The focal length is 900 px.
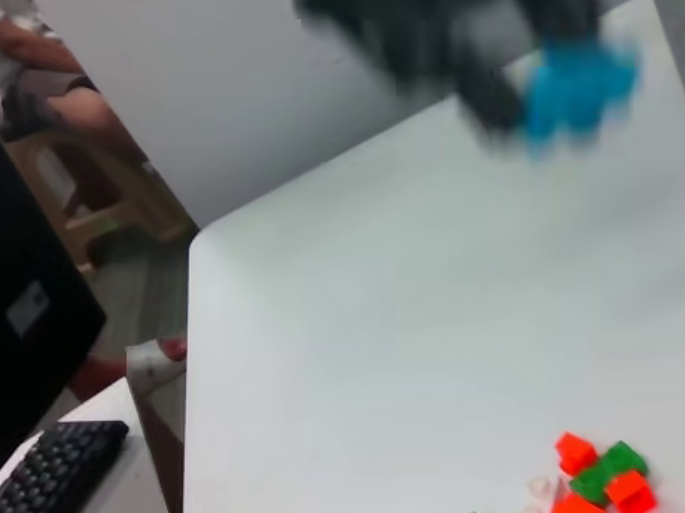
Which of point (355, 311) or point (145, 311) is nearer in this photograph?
point (355, 311)

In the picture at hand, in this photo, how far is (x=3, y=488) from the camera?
0.953m

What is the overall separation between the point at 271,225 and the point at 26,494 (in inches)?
16.26

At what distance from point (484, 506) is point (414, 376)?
0.105m

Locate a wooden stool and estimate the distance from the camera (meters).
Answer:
(107, 211), 2.606 meters

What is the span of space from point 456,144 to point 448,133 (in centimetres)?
2.3

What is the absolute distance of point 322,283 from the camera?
62.7cm

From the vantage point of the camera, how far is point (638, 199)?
527mm

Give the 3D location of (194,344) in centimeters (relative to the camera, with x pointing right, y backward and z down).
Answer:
(-10.4, -64.8, 6.2)

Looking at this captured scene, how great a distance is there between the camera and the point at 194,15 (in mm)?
744

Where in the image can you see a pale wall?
(171, 40)

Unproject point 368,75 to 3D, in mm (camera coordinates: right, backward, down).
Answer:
(23, -784, -158)

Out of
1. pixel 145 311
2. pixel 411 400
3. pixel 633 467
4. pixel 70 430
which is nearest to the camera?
pixel 633 467

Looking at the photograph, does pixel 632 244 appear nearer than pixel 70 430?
Yes

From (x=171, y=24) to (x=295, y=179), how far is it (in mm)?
160

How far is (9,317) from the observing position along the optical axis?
2.852 feet

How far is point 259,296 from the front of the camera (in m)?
0.654

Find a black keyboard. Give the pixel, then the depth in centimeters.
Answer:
(18,509), 91.1 centimeters

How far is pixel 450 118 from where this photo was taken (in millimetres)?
720

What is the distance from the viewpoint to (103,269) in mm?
2616
